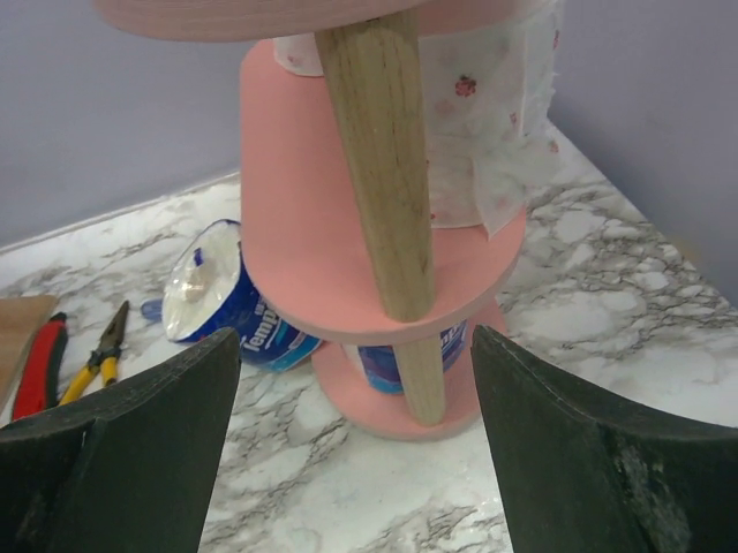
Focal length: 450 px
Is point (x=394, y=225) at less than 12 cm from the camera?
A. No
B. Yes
A.

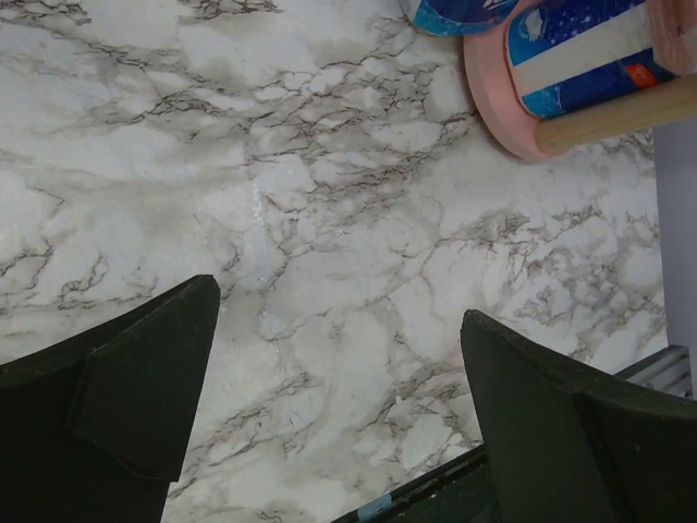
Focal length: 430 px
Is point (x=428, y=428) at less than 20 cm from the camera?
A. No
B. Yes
A.

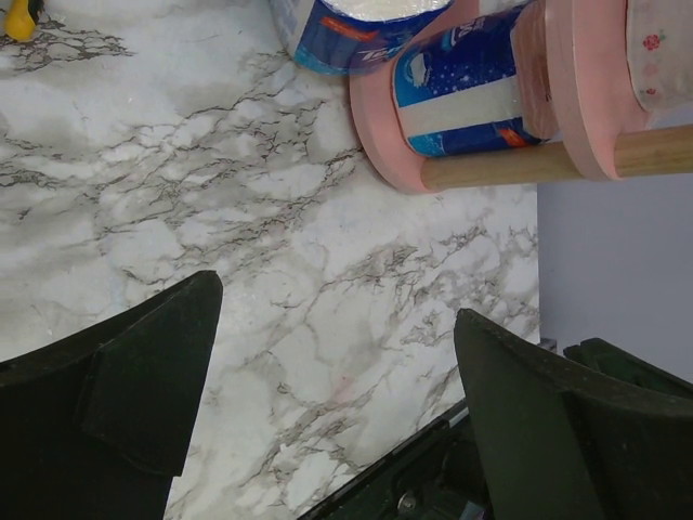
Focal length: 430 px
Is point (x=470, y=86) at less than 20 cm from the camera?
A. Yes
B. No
B.

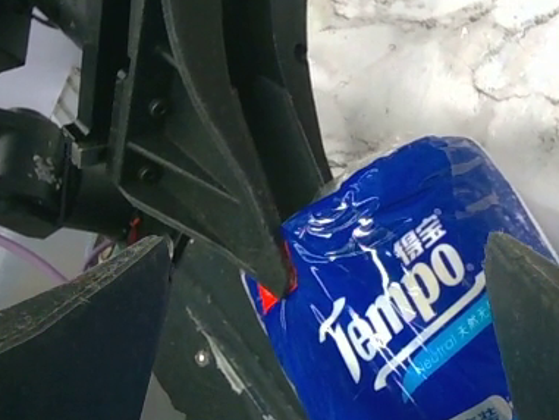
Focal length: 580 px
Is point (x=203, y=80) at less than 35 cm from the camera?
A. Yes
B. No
A.

